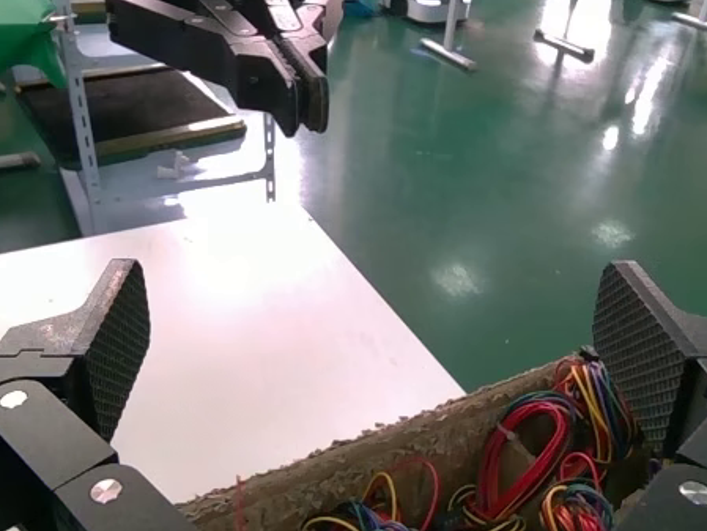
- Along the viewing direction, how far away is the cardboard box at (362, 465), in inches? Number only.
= 16.4
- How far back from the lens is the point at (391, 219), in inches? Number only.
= 97.1
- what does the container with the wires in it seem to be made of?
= it looks like worn brown cardboard.
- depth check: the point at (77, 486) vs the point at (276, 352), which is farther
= point at (276, 352)
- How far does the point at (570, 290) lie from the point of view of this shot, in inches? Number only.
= 85.6
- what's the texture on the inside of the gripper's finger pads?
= a bumpy, grid-like texture
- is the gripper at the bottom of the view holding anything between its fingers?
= doesn't look like it's gripping anything
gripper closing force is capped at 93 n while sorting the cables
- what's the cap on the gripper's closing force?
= it's capped at 93 n.
